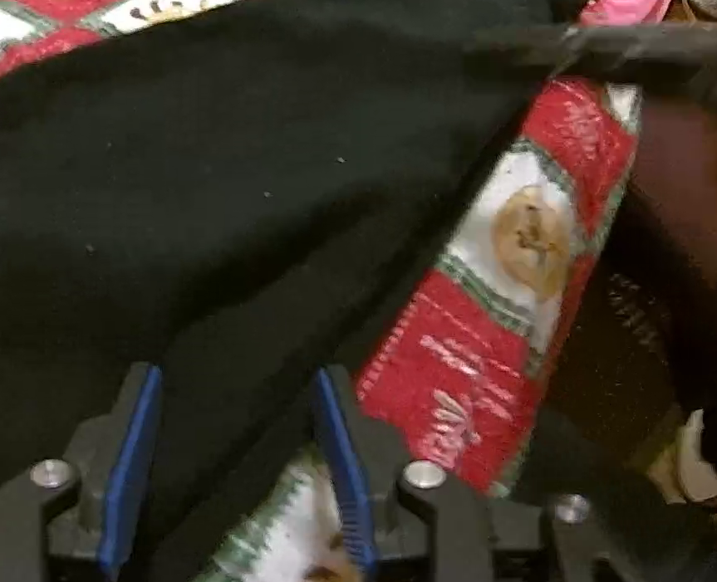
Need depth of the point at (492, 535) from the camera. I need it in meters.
approx. 0.078 meters
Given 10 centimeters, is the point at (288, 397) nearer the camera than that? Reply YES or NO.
NO
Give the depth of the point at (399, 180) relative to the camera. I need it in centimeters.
approx. 18.1 centimeters
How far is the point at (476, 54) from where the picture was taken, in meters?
approx. 0.171 meters
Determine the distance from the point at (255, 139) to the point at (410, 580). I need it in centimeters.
approx. 14.2 centimeters
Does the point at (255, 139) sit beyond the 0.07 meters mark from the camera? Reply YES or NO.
YES
